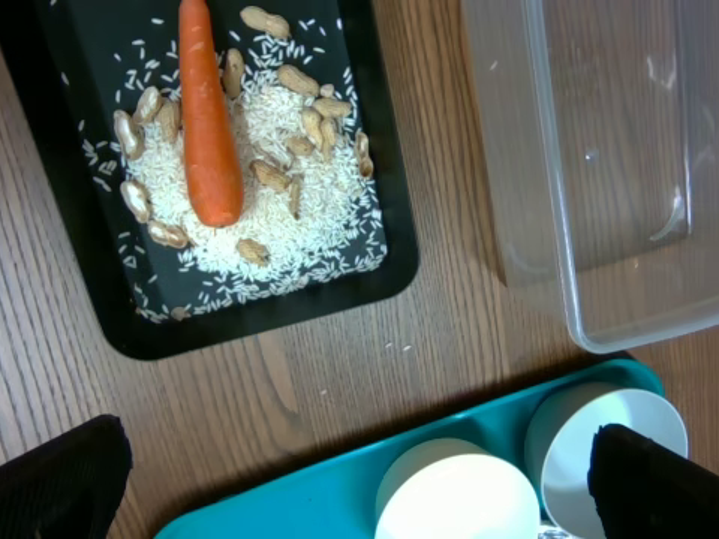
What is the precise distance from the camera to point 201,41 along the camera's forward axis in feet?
0.871

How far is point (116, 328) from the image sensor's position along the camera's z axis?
10.89 inches

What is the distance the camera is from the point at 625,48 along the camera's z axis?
1.108ft

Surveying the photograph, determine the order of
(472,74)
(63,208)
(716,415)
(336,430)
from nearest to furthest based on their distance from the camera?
(63,208) → (472,74) → (336,430) → (716,415)

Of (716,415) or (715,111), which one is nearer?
(715,111)

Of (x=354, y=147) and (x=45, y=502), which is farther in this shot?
(x=354, y=147)

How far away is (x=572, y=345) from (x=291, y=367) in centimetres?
21.6

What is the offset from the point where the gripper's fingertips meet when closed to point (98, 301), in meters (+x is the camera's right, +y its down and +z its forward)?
(-0.143, -0.016, 0.170)

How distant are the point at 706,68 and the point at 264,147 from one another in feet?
1.024

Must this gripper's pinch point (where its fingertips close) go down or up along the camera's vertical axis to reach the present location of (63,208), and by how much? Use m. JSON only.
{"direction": "up", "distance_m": 0.066}

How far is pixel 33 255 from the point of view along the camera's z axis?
0.289 meters

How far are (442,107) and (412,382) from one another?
193 mm

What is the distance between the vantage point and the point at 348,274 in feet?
1.073

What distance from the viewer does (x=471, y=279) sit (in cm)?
34.9

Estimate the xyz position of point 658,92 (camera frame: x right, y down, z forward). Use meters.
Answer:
(0.216, -0.129, 0.349)

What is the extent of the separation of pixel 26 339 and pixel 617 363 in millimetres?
413

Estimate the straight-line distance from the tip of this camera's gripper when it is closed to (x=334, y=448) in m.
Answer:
0.275

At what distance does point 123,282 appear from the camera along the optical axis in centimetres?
29.5

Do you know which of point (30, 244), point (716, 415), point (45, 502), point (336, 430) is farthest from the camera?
point (716, 415)

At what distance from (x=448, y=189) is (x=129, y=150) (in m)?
0.201

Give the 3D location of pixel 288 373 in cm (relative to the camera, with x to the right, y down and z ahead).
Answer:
(-4.9, 7.2, 33.4)

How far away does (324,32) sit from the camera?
0.962 feet

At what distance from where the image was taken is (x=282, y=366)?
0.333 m

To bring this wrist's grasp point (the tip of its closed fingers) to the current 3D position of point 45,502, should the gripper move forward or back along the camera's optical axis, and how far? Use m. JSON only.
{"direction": "back", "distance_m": 0.024}

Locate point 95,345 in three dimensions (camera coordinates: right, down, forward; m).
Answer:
(-0.166, 0.048, 0.305)

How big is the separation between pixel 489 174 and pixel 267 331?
184mm

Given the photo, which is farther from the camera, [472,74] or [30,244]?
[472,74]
